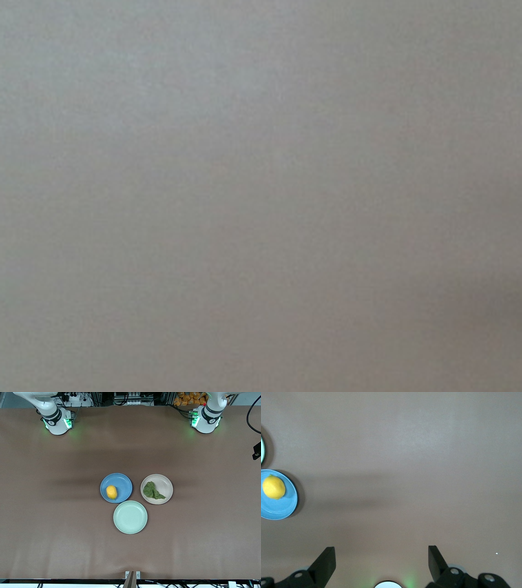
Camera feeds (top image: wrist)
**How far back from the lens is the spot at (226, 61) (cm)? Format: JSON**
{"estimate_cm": 62.0}

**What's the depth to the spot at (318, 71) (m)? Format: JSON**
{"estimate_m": 0.608}

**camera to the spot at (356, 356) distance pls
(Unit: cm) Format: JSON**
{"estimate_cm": 63.3}

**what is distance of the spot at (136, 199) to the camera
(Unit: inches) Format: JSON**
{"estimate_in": 25.5}

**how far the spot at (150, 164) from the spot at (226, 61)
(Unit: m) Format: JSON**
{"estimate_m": 0.113}

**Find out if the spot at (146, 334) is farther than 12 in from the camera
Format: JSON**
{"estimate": true}

